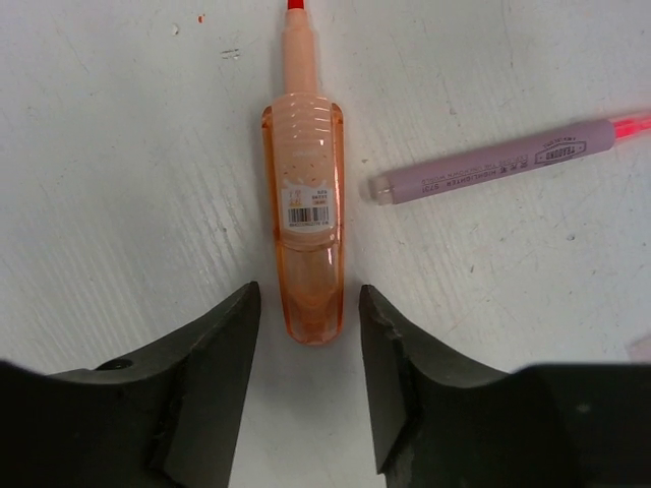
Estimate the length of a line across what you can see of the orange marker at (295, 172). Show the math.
Actual size ≈ 2.5 cm
Edge pixels: (268, 172), (343, 172)
Size in the image = 343 - 268 = 75 px
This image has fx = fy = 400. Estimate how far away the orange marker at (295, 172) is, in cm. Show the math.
Depth = focal length × actual size / size in the image = 400 × 2.5 / 75 = 13.3 cm
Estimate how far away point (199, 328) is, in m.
0.098
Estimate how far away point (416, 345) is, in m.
0.090
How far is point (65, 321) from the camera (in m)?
0.152
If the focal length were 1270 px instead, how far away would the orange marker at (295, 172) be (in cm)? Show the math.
Depth = focal length × actual size / size in the image = 1270 × 2.5 / 75 = 42.3 cm
